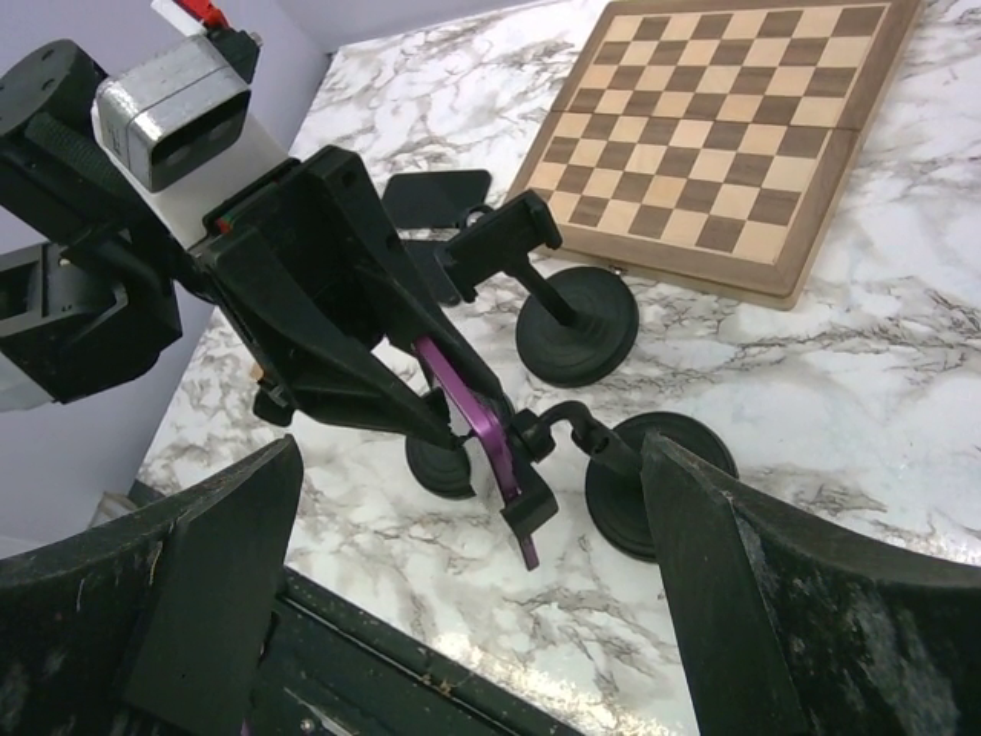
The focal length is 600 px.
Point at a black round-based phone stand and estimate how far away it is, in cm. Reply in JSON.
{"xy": [574, 356], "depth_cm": 50.7}
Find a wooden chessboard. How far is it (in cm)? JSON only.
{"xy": [699, 138], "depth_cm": 51.3}
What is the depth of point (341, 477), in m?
0.61
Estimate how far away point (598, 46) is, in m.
0.61
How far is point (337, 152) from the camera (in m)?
0.25
